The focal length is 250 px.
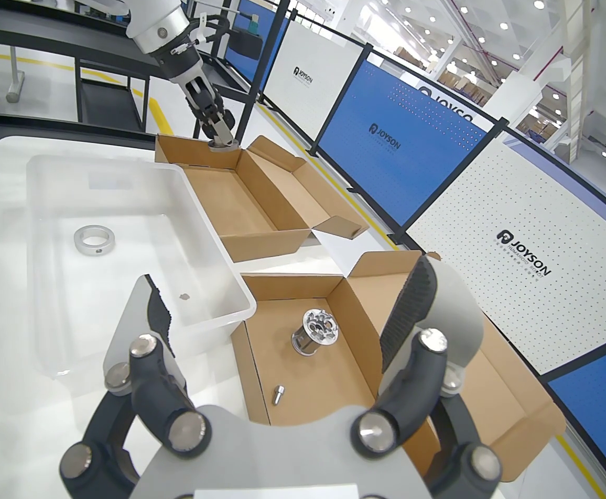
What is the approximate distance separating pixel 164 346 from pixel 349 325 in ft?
1.232

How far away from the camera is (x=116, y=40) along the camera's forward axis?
0.562 meters

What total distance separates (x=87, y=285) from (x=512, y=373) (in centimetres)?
62.8

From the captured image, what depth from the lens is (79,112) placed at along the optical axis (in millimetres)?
1515

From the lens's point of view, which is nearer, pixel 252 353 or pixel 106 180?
pixel 252 353

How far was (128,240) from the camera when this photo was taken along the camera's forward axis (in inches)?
14.41

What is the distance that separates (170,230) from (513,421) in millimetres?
593

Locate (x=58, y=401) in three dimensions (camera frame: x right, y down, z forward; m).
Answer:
(-0.230, 0.144, 0.217)

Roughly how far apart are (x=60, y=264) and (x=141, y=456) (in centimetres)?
24.7

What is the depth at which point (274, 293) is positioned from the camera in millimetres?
406

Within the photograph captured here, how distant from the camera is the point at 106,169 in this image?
0.352 metres

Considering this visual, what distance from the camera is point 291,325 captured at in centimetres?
39.7

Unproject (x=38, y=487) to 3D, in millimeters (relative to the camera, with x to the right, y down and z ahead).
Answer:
(-214, 194, 172)

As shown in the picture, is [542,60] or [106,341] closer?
[106,341]

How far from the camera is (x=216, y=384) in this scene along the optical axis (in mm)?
292

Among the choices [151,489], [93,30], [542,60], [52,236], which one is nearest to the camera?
[151,489]

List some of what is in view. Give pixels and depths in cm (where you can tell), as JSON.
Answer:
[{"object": "small pin", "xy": [278, 394], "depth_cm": 31.0}, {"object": "flat metal ring", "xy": [95, 239]}, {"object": "clear bin", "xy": [216, 244]}, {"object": "slotted hub", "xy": [314, 332], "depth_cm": 33.9}]

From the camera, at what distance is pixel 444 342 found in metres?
0.076
